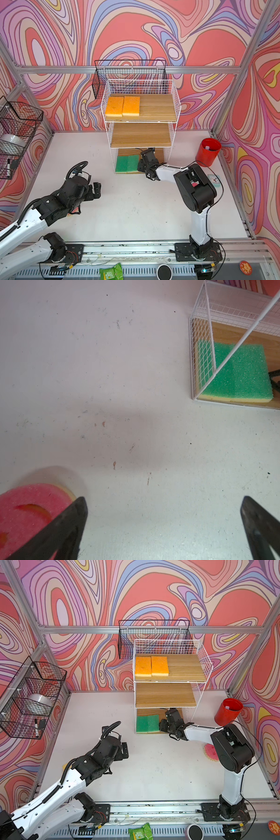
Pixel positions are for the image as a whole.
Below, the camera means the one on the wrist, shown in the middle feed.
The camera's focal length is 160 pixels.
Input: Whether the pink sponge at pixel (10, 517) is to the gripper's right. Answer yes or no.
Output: No.
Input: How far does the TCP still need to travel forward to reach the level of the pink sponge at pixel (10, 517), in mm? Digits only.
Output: 41
